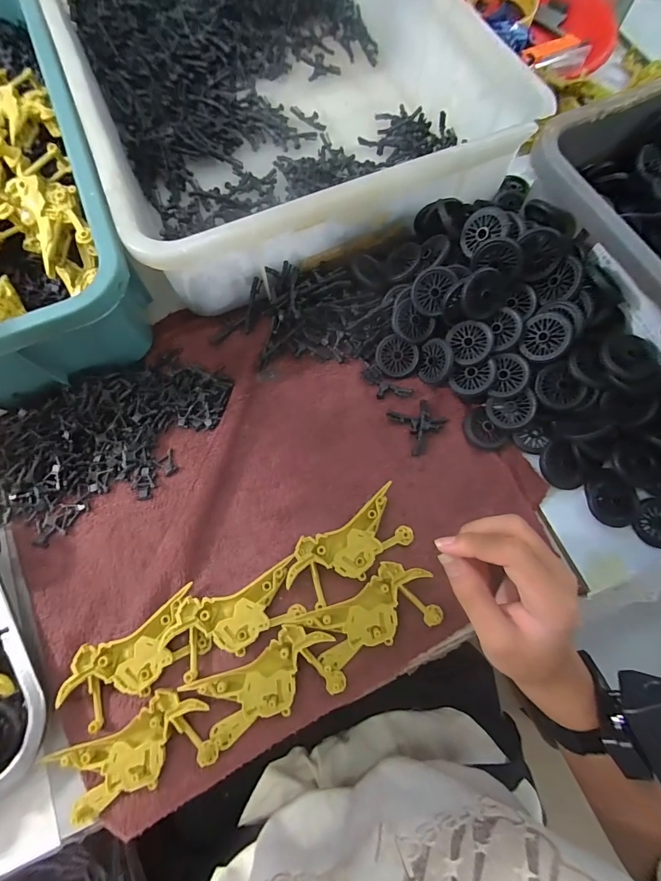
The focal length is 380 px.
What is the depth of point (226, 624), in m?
0.273
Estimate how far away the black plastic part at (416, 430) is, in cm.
32.5
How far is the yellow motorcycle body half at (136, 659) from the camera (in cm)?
27.0
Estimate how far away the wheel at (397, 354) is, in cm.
34.2
